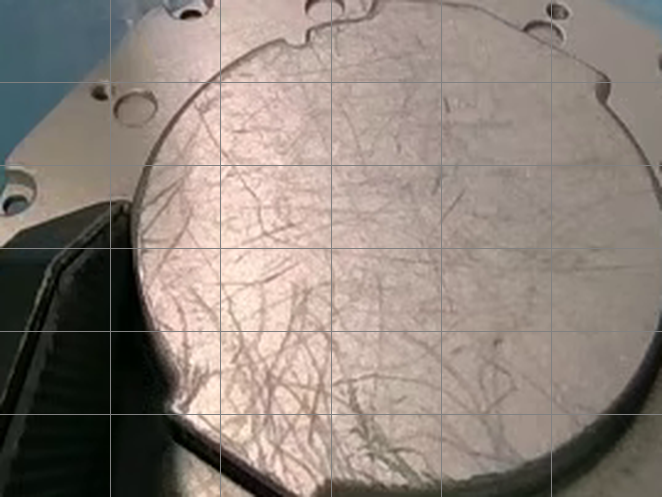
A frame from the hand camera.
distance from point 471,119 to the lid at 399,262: 2 cm
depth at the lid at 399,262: 10 cm
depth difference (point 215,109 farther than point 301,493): 2 cm
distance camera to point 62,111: 11 cm
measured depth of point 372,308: 9 cm
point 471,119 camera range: 10 cm
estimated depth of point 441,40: 11 cm
